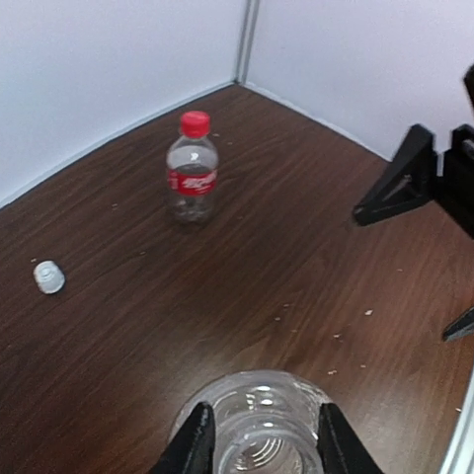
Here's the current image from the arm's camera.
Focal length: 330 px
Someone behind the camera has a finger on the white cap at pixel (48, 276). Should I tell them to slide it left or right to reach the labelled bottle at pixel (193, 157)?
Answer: right
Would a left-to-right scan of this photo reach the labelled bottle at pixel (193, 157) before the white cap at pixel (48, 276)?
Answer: no
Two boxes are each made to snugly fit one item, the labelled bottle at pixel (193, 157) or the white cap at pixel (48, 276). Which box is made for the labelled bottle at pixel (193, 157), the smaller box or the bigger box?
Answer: the bigger box
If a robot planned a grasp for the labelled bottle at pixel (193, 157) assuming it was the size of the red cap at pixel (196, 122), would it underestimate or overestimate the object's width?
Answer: underestimate
